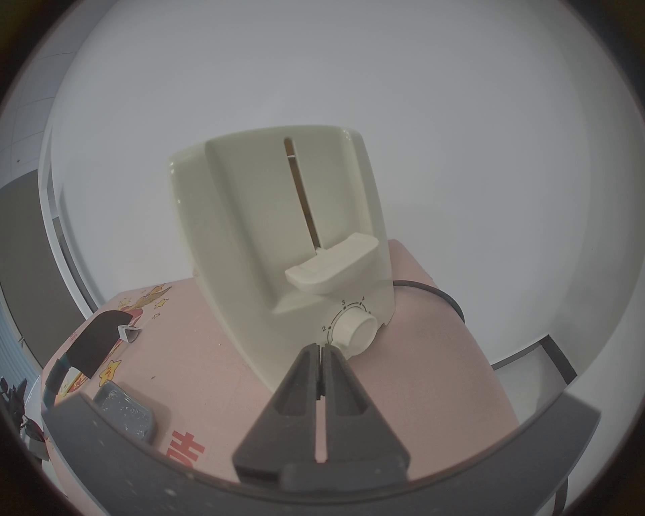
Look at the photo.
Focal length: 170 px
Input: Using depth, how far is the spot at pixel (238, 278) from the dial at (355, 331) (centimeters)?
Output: 6.8 cm.
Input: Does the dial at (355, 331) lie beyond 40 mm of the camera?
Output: Yes.
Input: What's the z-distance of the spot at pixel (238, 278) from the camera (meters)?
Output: 0.068 m.
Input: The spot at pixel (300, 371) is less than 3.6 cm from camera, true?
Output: No.
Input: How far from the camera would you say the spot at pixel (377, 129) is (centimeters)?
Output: 24.4 cm.
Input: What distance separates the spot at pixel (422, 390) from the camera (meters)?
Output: 0.087 m.
